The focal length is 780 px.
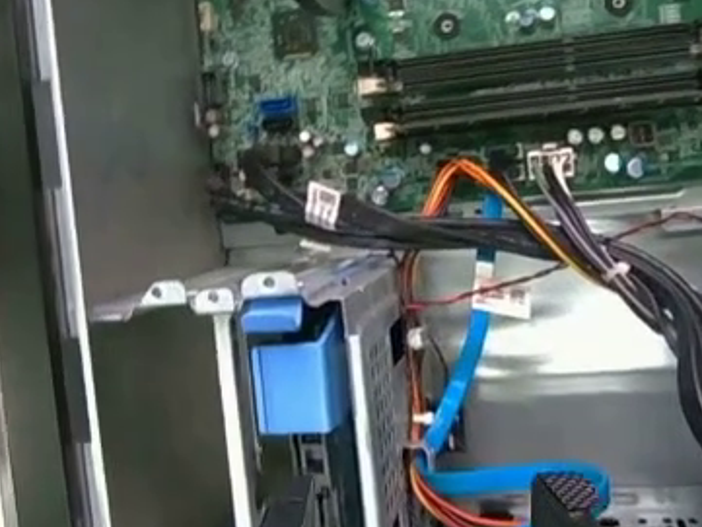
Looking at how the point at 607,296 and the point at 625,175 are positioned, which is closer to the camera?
the point at 625,175

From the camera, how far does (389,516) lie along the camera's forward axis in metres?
0.262

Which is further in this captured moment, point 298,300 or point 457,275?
point 457,275

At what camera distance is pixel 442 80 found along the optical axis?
0.341 m

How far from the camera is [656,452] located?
1.184 ft

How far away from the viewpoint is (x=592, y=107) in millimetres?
321

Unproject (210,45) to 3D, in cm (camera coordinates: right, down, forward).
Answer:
(-6.8, -10.6, 37.2)

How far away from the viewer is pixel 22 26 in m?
0.224

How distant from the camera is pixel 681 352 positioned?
0.261 meters

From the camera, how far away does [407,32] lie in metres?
0.349

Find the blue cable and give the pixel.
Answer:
[465,364]

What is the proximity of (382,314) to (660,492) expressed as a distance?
182mm

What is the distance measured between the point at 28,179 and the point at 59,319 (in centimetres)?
4.2

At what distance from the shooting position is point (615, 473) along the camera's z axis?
367 mm

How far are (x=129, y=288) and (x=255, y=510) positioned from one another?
88mm

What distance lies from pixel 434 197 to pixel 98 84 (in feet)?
0.445

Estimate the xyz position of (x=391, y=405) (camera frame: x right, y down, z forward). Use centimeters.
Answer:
(1.5, 5.0, 28.1)

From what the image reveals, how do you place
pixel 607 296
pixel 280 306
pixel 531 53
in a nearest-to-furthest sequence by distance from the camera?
1. pixel 280 306
2. pixel 531 53
3. pixel 607 296
